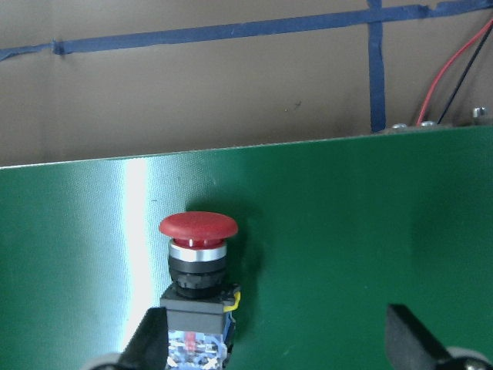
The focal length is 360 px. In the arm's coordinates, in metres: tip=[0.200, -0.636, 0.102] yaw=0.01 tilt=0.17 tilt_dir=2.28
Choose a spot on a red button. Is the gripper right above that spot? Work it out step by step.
Red button: at (194, 225)
Spot straight below the gripper: (277, 291)
Gap right in the picture ≈ -0.040 m
Gap up in the picture ≈ 0.038 m
Picture right, in the arm's axes = (cos(yaw), sin(yaw)) = (cos(0.01), sin(0.01)) = (1.000, 0.010)
Picture up, in the arm's axes = (-sin(yaw), cos(yaw)) = (-0.010, 1.000)
Move = gap right × picture right + gap up × picture up = -0.040 × (1.000, 0.010) + 0.038 × (-0.010, 1.000) = (-0.040, 0.038) m
Goal = tip + move = (0.200, -0.636) + (-0.040, 0.038) = (0.160, -0.598) m
Length of the move = √((-0.040)² + 0.038²) = 0.055 m
Lined up (within 0.02 m)? 0.055 ≥ 0.02, so no
